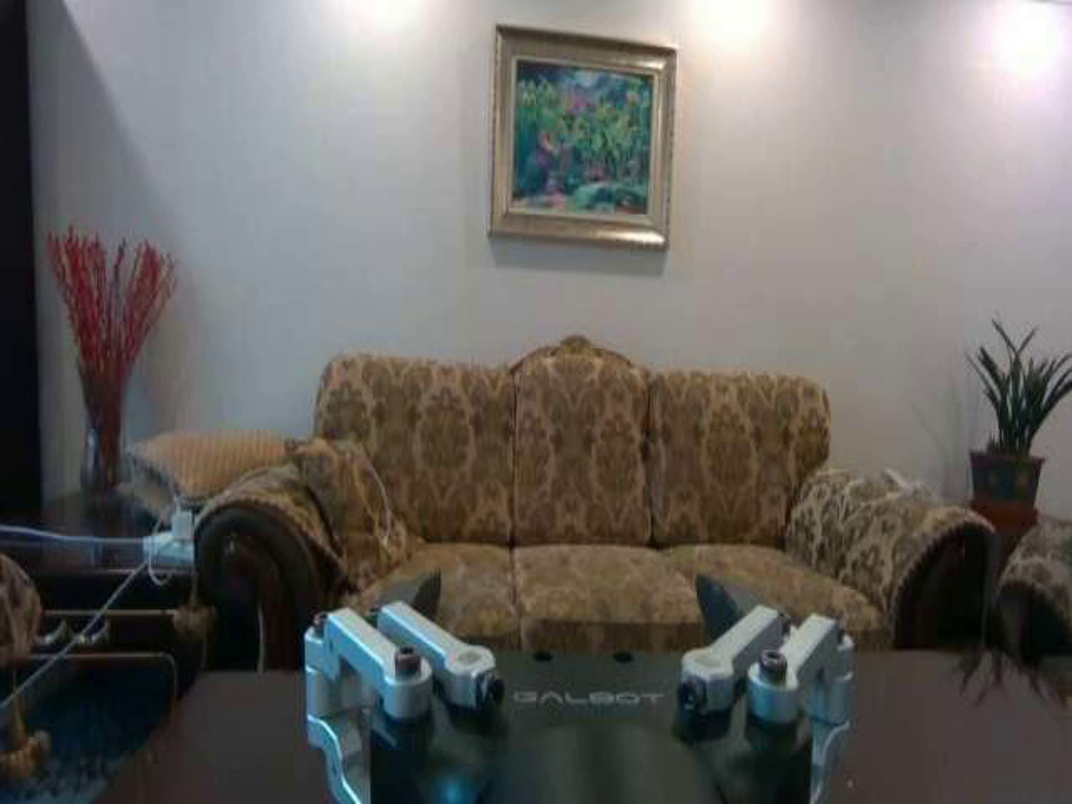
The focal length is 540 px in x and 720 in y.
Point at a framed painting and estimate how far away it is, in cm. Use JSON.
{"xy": [583, 138], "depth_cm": 228.4}
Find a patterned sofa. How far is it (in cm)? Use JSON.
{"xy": [570, 486], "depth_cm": 199.1}
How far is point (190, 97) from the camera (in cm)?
212.0
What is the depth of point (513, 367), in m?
2.146
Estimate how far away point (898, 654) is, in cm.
112.7
